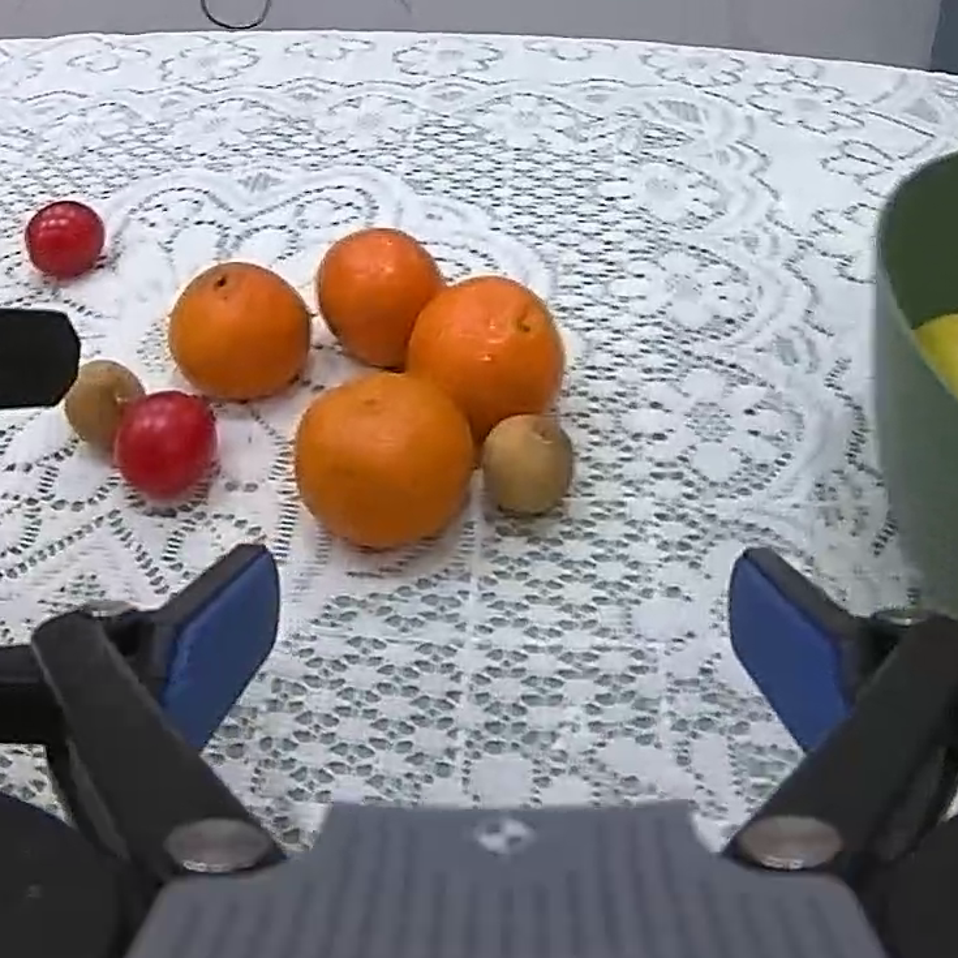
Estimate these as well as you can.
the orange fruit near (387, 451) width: 47 millimetres
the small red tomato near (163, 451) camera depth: 260 millimetres
